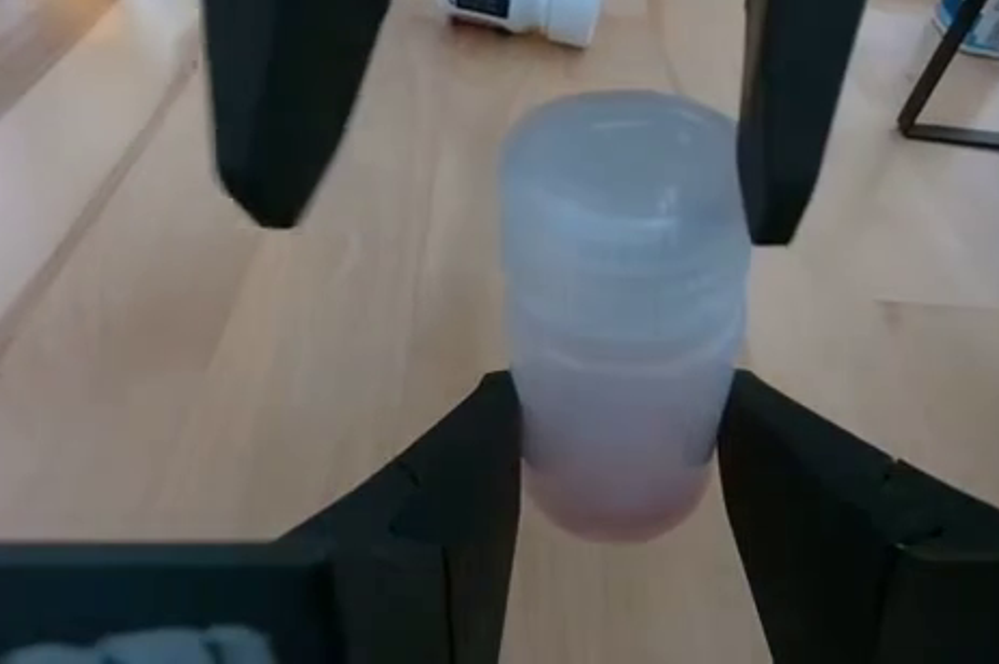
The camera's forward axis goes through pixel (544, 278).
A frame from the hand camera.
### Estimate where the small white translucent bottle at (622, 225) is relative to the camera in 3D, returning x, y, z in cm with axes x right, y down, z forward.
(0.8, -0.6, 7.7)

